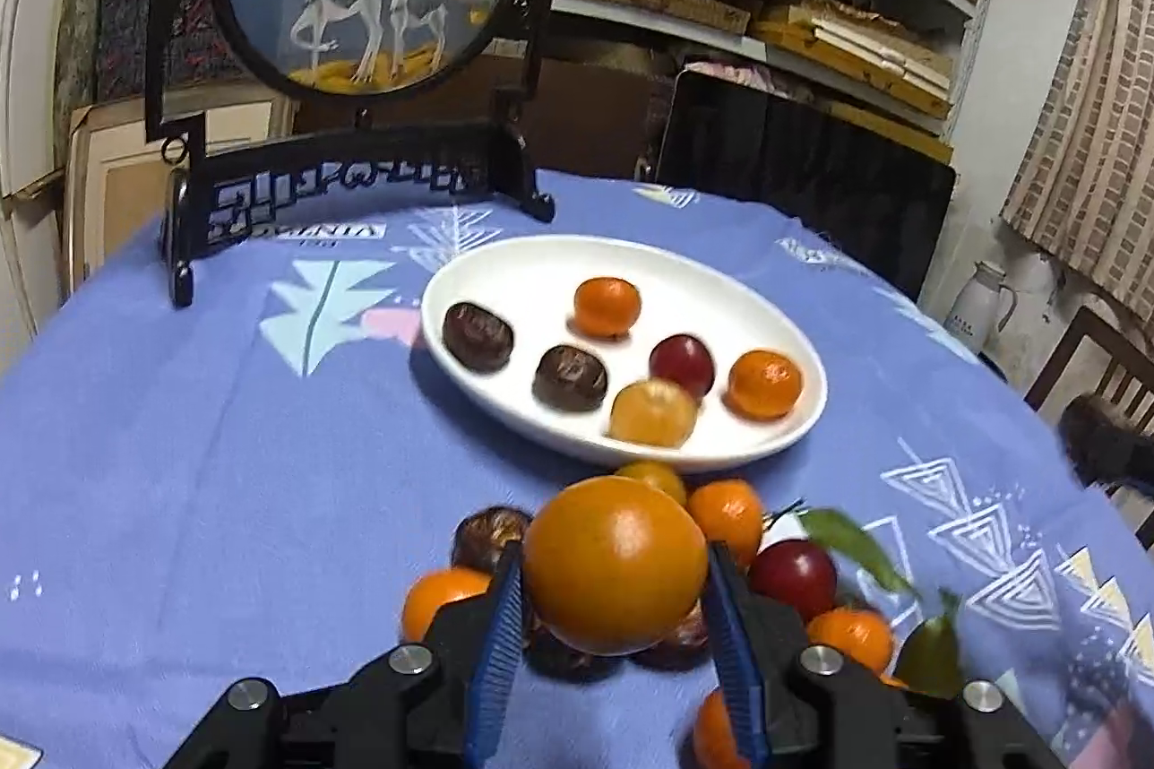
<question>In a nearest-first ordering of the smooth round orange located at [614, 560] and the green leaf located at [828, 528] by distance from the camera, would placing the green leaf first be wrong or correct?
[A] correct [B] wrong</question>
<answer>B</answer>
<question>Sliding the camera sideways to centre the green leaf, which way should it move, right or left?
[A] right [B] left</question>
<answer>A</answer>
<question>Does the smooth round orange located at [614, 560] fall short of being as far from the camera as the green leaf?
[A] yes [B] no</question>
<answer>A</answer>
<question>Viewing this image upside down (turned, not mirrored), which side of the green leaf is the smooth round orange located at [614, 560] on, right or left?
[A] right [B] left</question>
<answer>A</answer>
